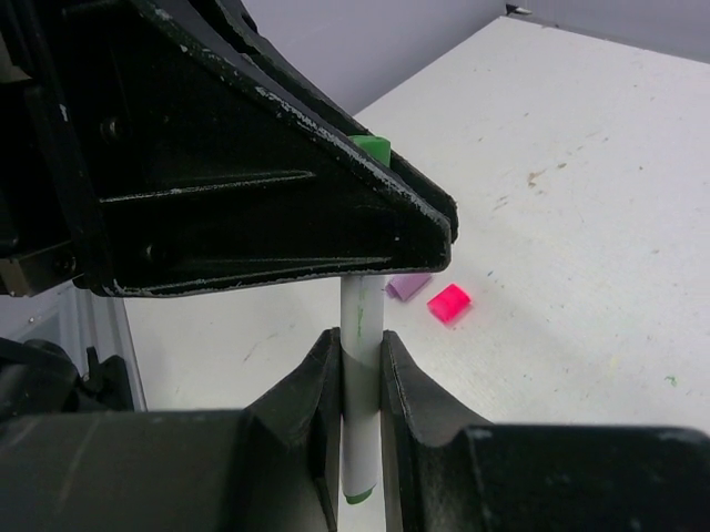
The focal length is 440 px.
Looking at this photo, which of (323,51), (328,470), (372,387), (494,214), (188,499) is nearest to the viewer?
(188,499)

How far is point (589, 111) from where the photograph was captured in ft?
1.590

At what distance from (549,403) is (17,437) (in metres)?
0.337

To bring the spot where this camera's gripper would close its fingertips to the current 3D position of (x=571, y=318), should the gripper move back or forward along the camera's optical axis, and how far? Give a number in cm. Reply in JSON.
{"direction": "forward", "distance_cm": 20.0}

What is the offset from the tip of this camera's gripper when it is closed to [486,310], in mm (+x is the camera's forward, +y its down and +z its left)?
(230, 15, -108)

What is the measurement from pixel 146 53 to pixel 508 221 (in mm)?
390

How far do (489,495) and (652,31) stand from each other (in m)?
0.682

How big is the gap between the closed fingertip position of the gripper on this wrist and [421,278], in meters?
0.271

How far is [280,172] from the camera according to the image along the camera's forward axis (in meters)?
0.095

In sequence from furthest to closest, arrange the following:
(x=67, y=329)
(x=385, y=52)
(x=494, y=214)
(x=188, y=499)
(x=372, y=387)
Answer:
(x=385, y=52) → (x=67, y=329) → (x=494, y=214) → (x=372, y=387) → (x=188, y=499)

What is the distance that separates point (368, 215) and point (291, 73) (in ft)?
0.147

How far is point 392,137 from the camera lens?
57.9 cm

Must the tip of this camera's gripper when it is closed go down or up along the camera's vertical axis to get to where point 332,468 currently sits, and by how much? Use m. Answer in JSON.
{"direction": "down", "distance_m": 0.023}

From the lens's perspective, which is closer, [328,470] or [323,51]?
[328,470]

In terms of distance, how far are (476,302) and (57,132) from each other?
0.346 metres

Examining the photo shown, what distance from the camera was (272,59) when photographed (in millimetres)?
110

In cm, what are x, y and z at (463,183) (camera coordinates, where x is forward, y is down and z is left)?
(48.3, -9.9, -11.0)

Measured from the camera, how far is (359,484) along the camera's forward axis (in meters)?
0.133

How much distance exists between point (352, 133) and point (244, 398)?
0.354 metres

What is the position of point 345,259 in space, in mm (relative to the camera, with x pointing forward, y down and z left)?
(102, -3, 4)

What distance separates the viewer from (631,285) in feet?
1.145

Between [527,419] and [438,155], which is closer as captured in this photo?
[527,419]

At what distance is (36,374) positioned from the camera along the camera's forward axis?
33.6 centimetres

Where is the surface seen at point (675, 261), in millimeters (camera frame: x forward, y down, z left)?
(349, -10, -252)

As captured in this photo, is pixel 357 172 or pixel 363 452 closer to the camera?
pixel 357 172

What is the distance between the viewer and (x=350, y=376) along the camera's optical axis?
0.124 meters

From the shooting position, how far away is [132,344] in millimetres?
513
